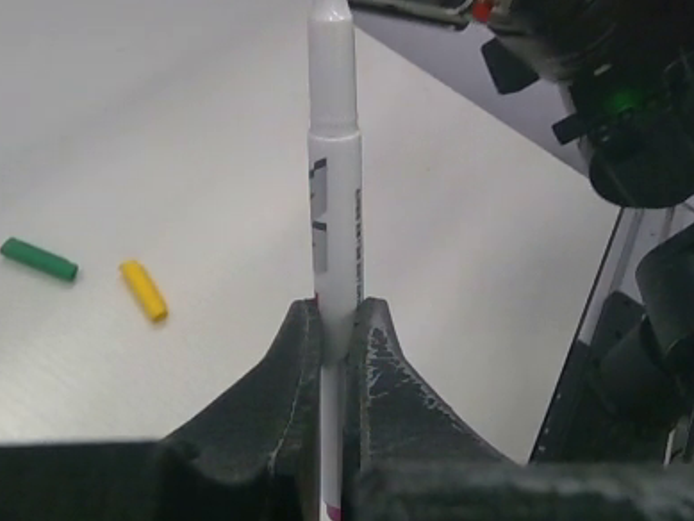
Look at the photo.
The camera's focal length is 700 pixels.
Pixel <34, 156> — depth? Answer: Somewhere near 0.462 m.
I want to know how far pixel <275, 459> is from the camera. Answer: The camera is 0.074 m from pixel <275, 459>.
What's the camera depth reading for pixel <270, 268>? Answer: I'd estimate 0.471 m.
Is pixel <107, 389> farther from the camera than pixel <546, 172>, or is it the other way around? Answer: That's pixel <546, 172>.
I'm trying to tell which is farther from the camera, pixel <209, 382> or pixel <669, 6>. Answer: pixel <209, 382>
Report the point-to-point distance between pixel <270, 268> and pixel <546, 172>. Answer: roughly 0.326 m
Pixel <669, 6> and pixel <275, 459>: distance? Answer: About 0.242 m apart.
